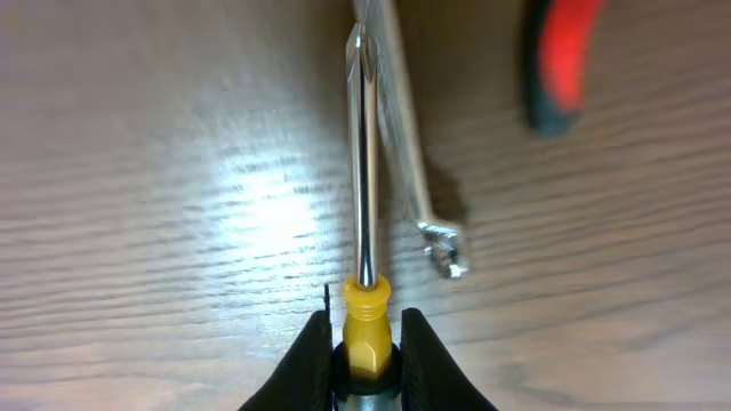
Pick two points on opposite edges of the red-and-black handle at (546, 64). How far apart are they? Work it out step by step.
Actual size ≈ 1.4 cm
Endpoints: (522, 62), (582, 68)
Size in pixels = sqrt((582 - 522)^2 + (68 - 62)^2) = 60 px
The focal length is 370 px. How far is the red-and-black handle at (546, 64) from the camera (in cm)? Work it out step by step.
Distance = focal length * actual size / size in pixels = 370 * 1.4 / 60 = 8.6 cm
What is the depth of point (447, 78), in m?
0.100
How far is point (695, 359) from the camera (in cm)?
15.3
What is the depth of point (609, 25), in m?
0.093
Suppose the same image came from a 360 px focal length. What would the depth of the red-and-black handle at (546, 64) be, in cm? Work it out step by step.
Distance = focal length * actual size / size in pixels = 360 * 1.4 / 60 = 8.4 cm
